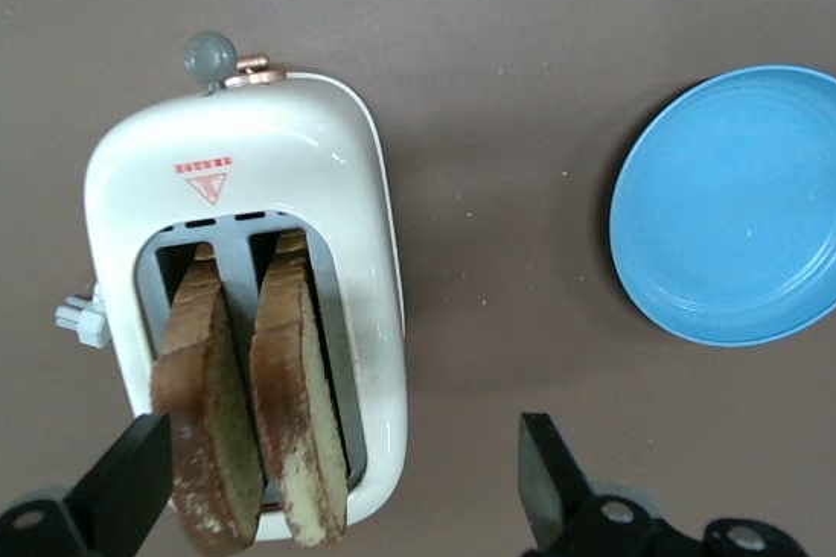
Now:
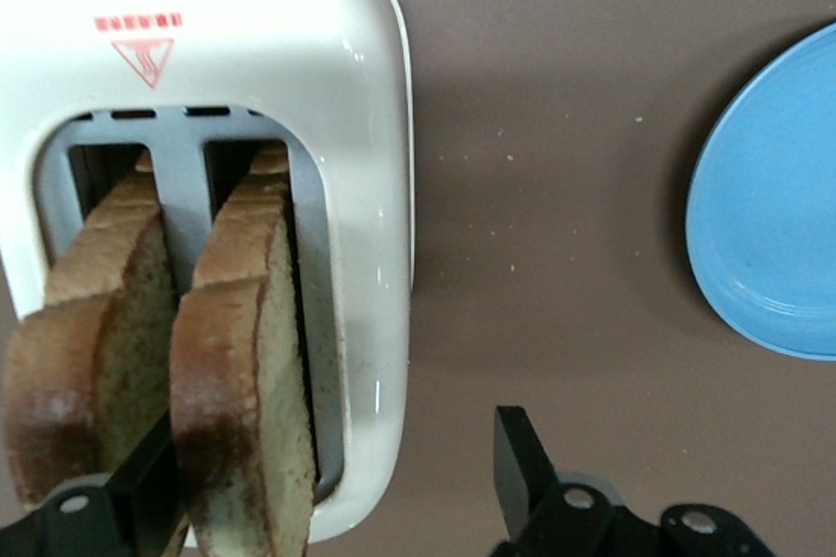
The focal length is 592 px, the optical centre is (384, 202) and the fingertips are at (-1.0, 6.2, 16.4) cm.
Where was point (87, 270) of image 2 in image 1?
[186, 329]
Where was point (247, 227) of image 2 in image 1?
[284, 290]
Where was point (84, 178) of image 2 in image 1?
[166, 270]
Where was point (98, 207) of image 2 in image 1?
[180, 288]
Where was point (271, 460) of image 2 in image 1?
[319, 438]
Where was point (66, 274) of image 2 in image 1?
[173, 333]
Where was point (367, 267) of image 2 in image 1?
[368, 307]
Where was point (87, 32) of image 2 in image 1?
[170, 175]
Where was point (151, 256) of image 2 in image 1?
[220, 317]
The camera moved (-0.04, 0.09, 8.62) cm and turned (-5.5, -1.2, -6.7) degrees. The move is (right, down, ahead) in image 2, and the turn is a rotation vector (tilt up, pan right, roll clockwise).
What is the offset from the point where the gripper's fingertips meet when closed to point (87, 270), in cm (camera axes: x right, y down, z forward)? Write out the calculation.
Same point in image 1: (186, 329)
Lens distortion: small
Corrected for the turn = (186, 329) rotated by (5.5, 1.2, 6.7) degrees = (192, 247)
Shift in x = 192 - 87 = 105 px
Pixels from centre = 192 - 384 = -192 px
Depth = (focal length × move right - pixels from centre × move ahead) / shift = (592 × (-0.04) - (-192) × 8.62) / 105 = (-23.68 - (-1655.04)) / 105 = 1631.36 / 105 = 15.5 cm
Right of the camera = (x - centre x) × depth / focal length = (87 - 384) × 15.5 / 592 = -7.8 cm
Down from the camera = (y - centre y) × depth / focal length = (270 - 202) × 15.5 / 592 = 1.8 cm
From the fingertips = (right, down, depth) - fingertips = (-7.8, 1.8, 15.5) - (-1.0, 6.2, 16.4) = (-6.8, -4.4, -0.9) cm
If I closed now, would that point be between the fingertips? no
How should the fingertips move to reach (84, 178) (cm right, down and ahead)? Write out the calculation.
Same point in image 1: (166, 270)
Lens distortion: small
Corrected for the turn = (166, 270) rotated by (5.5, 1.2, 6.7) degrees = (178, 188)
Shift in x = 178 - 84 = 94 px
Pixels from centre = 178 - 384 = -206 px
Depth = (focal length × move right - pixels from centre × move ahead) / shift = (592 × (-0.04) - (-206) × 8.62) / 94 = (-23.68 - (-1775.72)) / 94 = 1752.04 / 94 = 18.6 cm
Right of the camera = (x - centre x) × depth / focal length = (84 - 384) × 18.6 / 592 = -9.4 cm
Down from the camera = (y - centre y) × depth / focal length = (178 - 202) × 18.6 / 592 = -0.8 cm
From the fingertips = (right, down, depth) - fingertips = (-9.4, -0.8, 18.6) - (-1.0, 6.2, 16.4) = (-8.4, -7.0, 2.2) cm
If I closed now, would that point be between the fingertips? no
